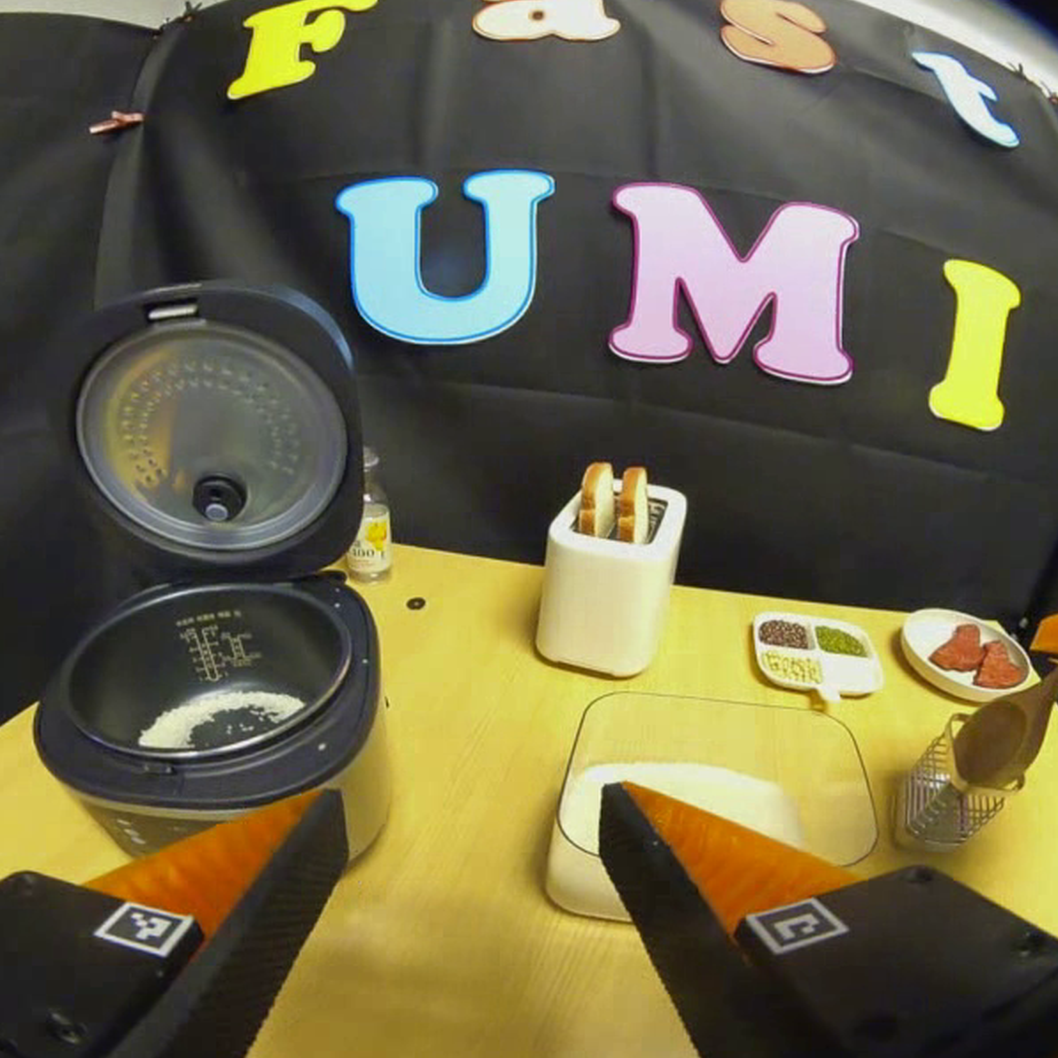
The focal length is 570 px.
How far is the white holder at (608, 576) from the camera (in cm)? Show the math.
Real size ≈ 13.2 cm
Opposite edges: (544, 564), (673, 588)
Apparent size = √((673 - 544)² + (588 - 564)²) = 131 px
Distance = focal length × real size / apparent size = 570 × 13.2 / 131 = 57.4 cm
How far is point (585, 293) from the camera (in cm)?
71.6
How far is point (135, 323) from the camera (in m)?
0.290
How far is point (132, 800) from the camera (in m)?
0.229
